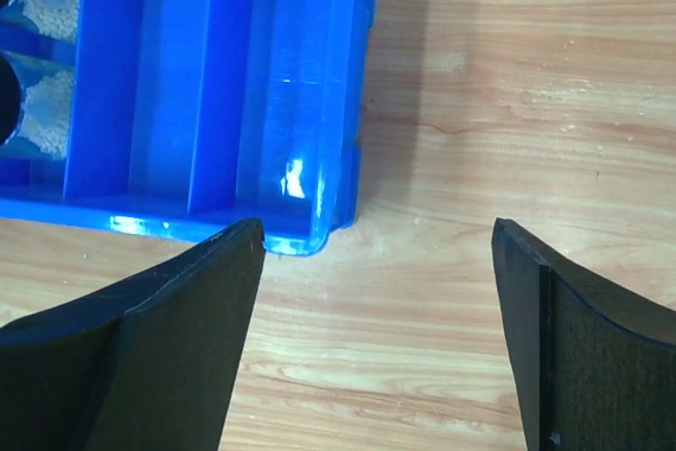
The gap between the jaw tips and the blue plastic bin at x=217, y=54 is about 21 cm.
